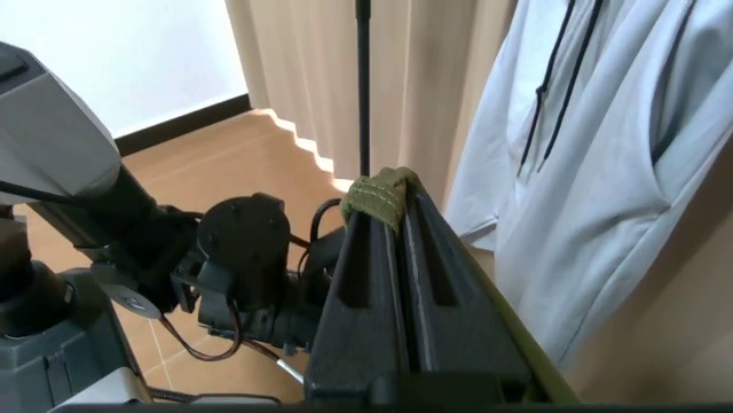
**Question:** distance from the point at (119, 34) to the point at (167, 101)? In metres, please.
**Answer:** They're about 0.327 m apart.

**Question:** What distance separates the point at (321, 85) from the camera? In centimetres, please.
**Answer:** About 112.7 cm.

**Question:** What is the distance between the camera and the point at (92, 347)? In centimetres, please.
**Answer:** It's roughly 46.3 cm from the lens.

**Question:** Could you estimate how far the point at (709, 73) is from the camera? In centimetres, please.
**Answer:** Looks like 15.2 cm.

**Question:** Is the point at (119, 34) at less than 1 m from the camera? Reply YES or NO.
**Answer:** NO

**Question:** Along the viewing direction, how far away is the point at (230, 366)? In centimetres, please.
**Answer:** Around 96.0 cm.

